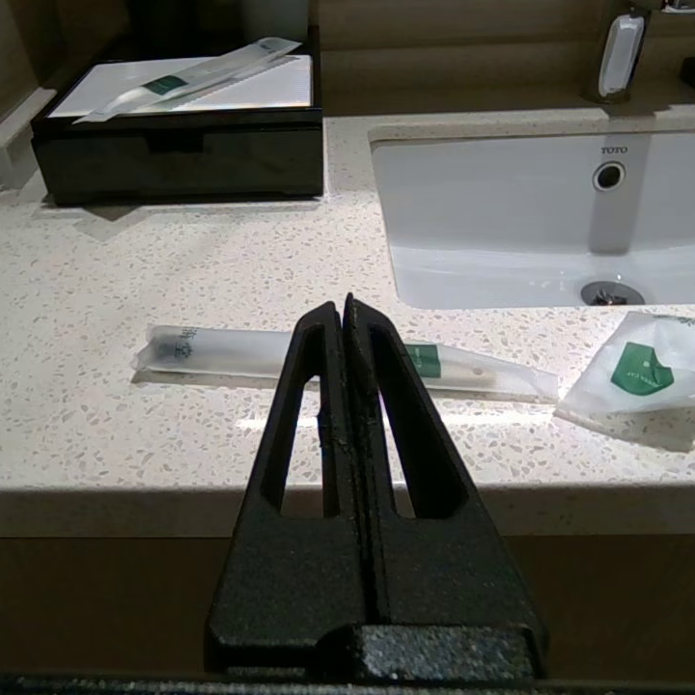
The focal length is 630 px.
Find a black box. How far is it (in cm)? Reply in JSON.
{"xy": [239, 152], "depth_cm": 45.8}
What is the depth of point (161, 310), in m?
0.38
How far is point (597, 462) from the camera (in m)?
0.28
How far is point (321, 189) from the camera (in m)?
0.48
